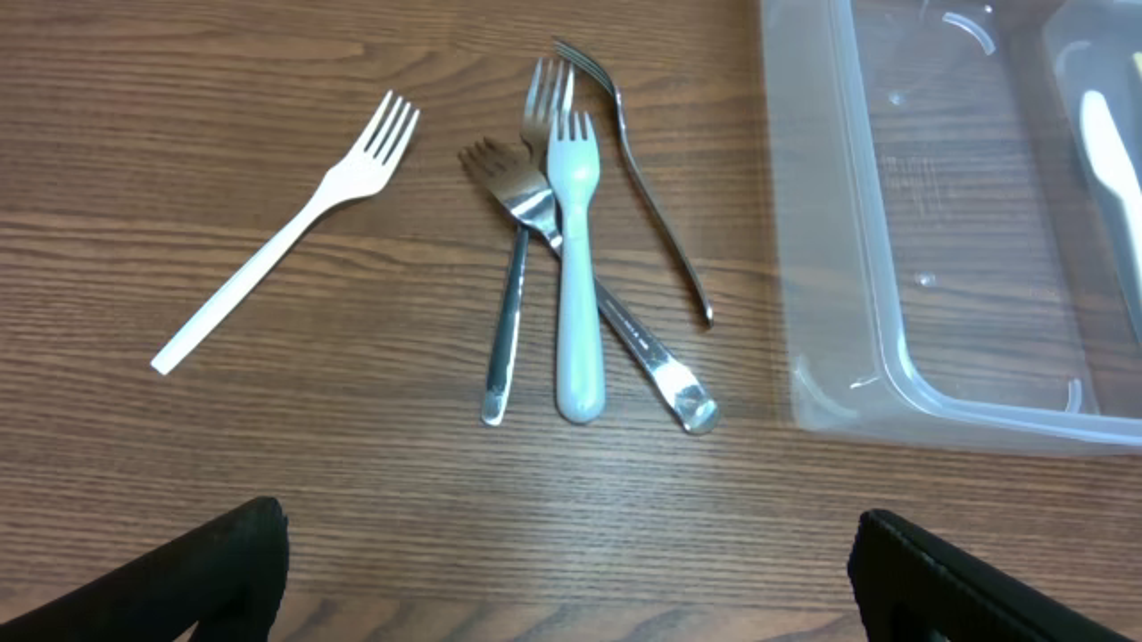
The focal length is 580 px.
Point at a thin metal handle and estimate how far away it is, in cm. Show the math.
Pixel: (502, 364)
Edges: (490, 425), (525, 228)
Apparent span = √((525 − 490)² + (425 − 228)²) = 200 px
Actual span ≈ 9.8 cm
Distance from the camera = focal length × actual span ÷ apparent span = 580 × 9.8 ÷ 200 = 28.4 cm
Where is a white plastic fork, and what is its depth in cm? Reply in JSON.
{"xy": [573, 148], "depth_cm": 28.6}
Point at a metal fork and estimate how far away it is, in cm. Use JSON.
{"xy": [577, 56], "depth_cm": 33.2}
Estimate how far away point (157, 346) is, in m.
0.26
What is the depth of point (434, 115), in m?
0.32
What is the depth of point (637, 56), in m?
0.34
